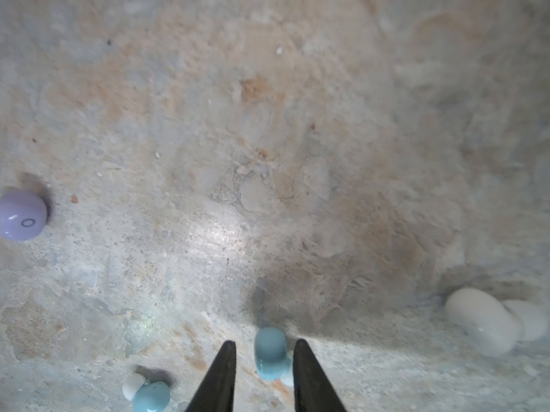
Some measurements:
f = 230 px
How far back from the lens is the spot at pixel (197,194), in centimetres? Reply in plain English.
The estimated depth of the spot at pixel (197,194) from the camera is 8.7 centimetres.

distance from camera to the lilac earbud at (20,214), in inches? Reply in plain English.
From the viewpoint of this photo, the lilac earbud at (20,214) is 3.4 inches away.

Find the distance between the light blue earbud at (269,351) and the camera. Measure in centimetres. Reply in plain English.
The light blue earbud at (269,351) lies at roughly 9.4 centimetres from the camera.

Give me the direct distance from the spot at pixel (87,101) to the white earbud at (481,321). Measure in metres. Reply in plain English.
The Euclidean distance from the spot at pixel (87,101) to the white earbud at (481,321) measures 0.149 metres.

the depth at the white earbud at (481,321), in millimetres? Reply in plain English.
The white earbud at (481,321) lies at roughly 74 millimetres from the camera.

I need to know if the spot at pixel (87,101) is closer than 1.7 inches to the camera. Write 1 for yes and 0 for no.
0

